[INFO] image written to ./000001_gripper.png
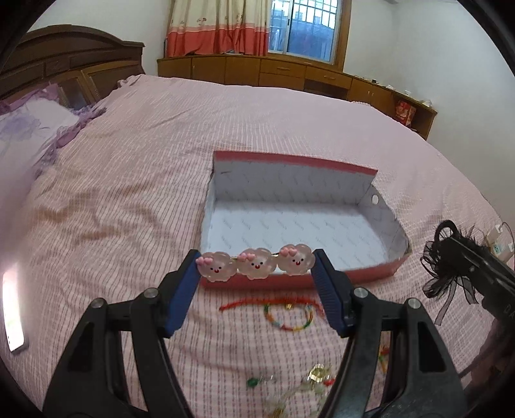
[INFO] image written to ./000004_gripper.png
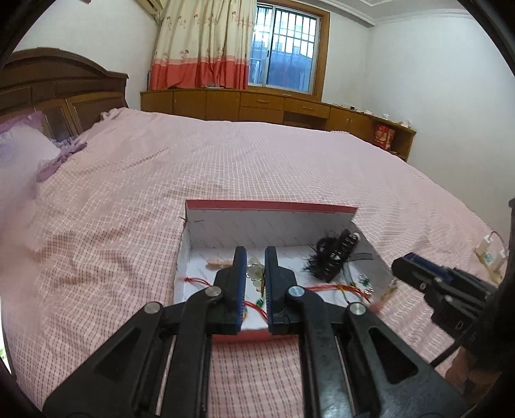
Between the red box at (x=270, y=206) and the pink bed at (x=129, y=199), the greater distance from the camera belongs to the pink bed.
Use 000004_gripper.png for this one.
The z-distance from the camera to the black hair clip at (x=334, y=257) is 26.4 cm.
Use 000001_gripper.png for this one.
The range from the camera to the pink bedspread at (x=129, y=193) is 28.7 cm.
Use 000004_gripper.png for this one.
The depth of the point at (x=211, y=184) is 45.9 cm.
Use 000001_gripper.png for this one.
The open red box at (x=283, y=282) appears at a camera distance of 19.0 cm.
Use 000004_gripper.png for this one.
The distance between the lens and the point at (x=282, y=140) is 89.5 cm.
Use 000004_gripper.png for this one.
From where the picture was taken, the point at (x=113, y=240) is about 26.1 cm away.
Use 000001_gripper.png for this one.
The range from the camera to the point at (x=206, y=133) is 49.1 cm.
